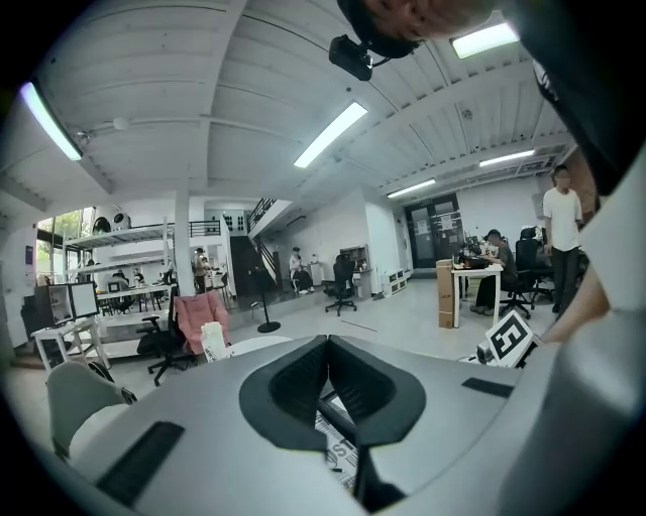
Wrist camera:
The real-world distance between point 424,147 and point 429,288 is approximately 3.24 meters.
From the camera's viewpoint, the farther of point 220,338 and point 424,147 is point 424,147.
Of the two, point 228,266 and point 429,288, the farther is point 228,266.
